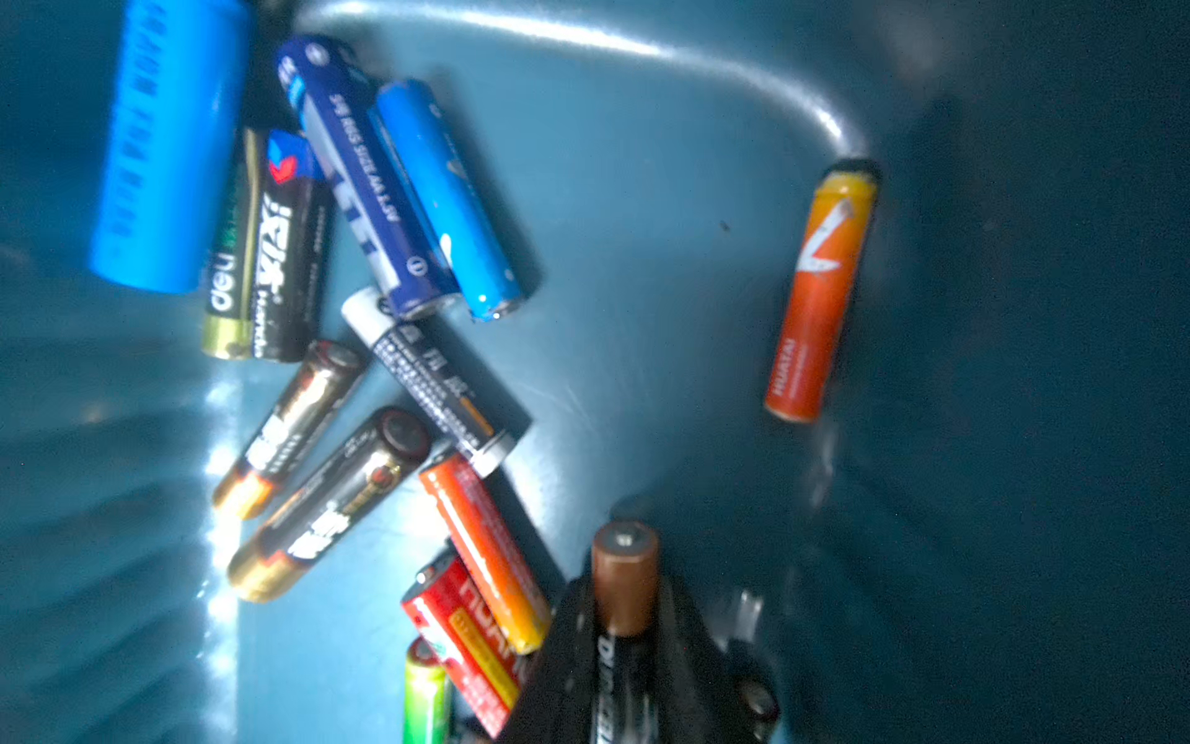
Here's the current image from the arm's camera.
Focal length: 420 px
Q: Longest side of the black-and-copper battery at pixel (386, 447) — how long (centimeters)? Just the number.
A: 5.2
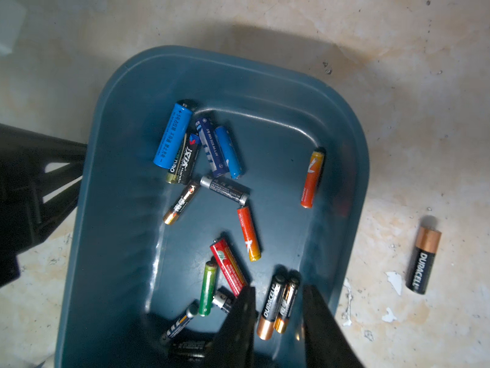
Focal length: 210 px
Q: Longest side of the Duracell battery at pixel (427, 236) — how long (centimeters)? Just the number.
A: 4.7
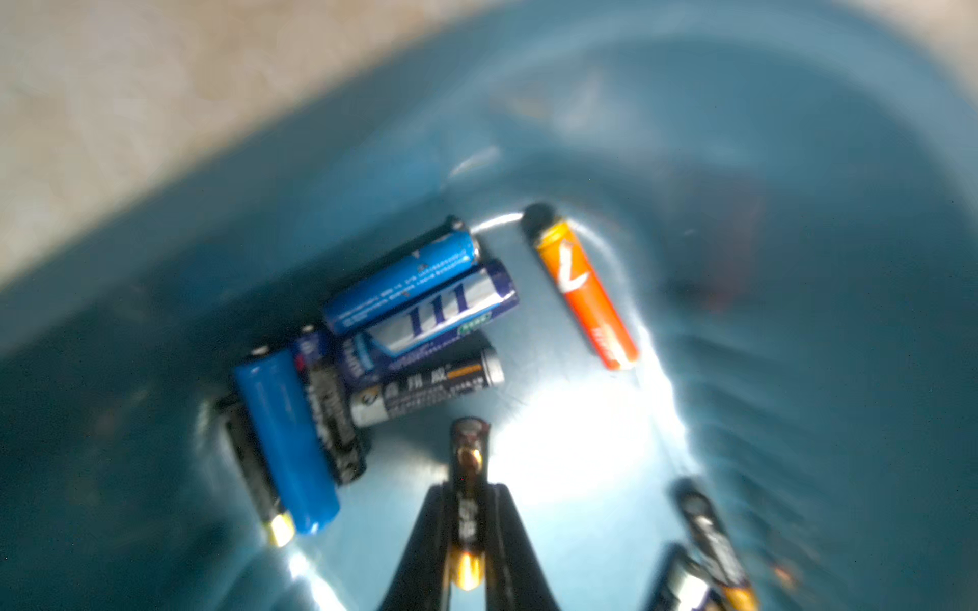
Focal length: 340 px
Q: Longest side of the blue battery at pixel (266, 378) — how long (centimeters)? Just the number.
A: 4.7
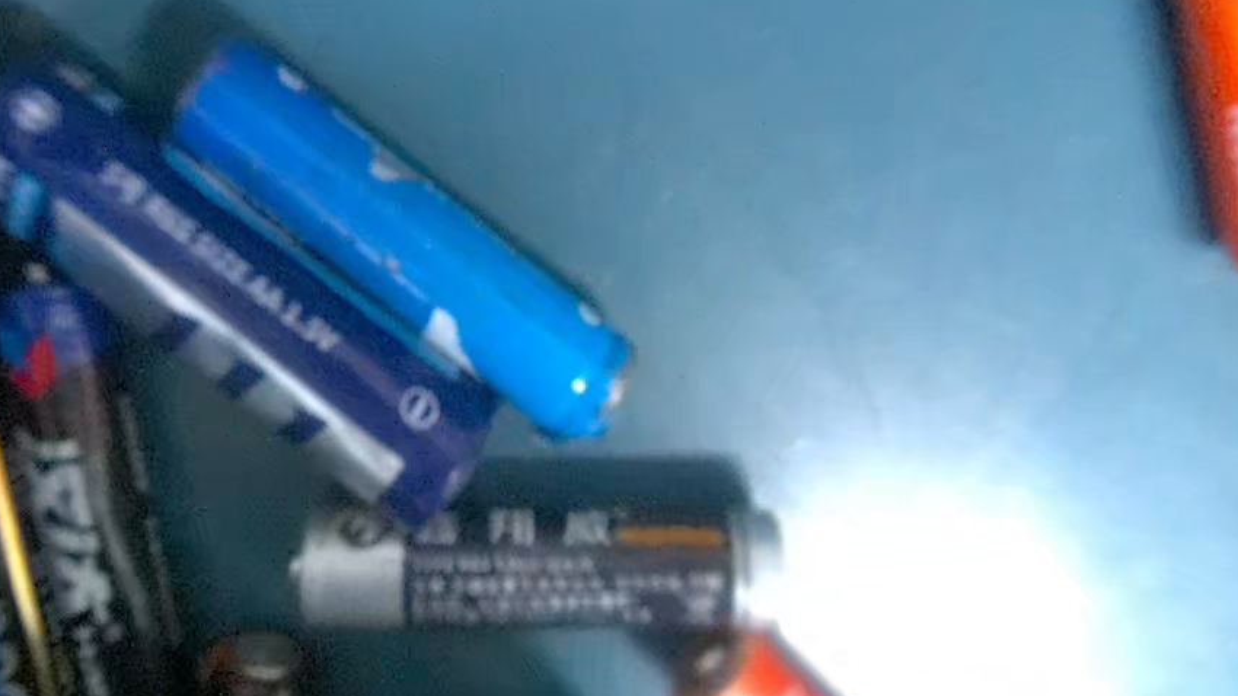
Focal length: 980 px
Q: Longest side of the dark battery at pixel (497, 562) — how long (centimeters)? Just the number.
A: 4.3
